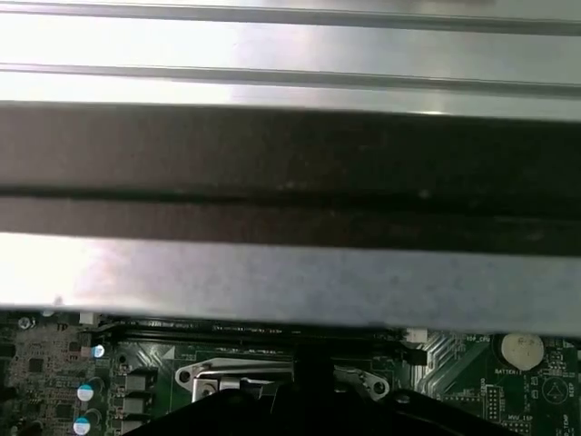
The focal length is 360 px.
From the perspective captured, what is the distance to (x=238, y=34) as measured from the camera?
0.22 meters

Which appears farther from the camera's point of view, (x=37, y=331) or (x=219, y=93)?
(x=219, y=93)

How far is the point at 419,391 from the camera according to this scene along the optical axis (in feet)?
0.56

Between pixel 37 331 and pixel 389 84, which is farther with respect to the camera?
pixel 389 84

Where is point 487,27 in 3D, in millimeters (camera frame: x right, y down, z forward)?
(119, -116, 212)

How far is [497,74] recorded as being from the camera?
8.18 inches

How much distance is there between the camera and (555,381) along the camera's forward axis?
0.563 ft

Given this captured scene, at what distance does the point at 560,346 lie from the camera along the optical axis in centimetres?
17.3

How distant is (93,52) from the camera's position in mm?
217

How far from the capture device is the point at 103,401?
0.568 feet

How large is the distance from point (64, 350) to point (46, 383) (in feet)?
0.06

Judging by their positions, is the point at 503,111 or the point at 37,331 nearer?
the point at 37,331

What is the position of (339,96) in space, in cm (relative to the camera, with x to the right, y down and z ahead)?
(3.0, -7.4, 21.2)

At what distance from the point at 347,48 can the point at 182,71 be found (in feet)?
0.33

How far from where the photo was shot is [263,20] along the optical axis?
0.710 ft

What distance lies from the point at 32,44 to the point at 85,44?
0.03 metres

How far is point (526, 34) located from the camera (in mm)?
210

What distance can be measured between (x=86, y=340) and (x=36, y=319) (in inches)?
1.02

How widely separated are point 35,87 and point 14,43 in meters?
0.03

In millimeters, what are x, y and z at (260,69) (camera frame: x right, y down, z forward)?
(-16, -91, 214)

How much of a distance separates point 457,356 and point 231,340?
0.11 metres
